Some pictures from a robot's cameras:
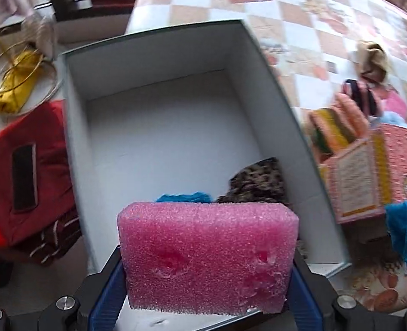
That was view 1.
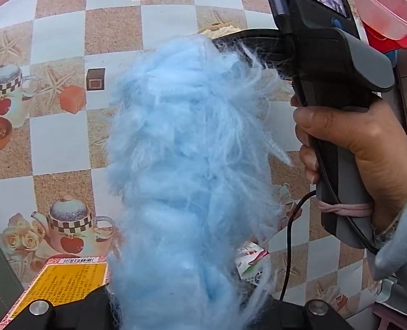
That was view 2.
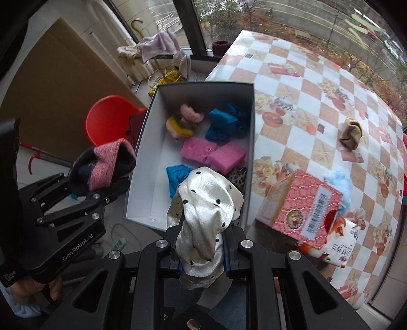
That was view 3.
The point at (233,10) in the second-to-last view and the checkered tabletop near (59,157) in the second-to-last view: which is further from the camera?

the point at (233,10) in the second-to-last view

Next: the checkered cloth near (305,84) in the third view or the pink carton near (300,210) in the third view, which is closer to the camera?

the pink carton

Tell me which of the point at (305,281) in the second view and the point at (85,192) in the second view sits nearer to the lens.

the point at (85,192) in the second view

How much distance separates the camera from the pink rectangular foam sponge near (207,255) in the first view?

94 mm

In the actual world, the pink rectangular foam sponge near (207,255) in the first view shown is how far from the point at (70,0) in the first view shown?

1158 mm

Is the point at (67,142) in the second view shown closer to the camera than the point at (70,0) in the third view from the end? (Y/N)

Y

